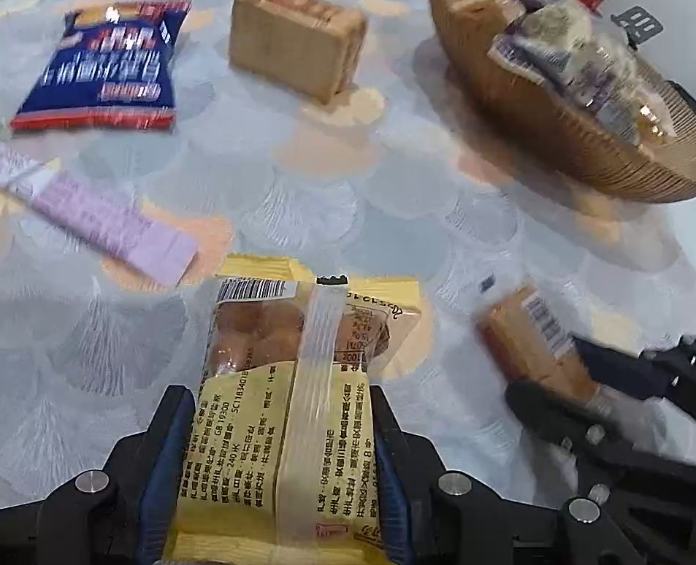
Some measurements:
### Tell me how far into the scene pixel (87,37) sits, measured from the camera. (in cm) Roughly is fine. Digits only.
19

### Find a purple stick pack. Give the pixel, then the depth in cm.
(86,214), 16 cm

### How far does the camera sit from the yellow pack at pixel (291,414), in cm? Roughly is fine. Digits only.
10

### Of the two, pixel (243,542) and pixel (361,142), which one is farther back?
pixel (361,142)

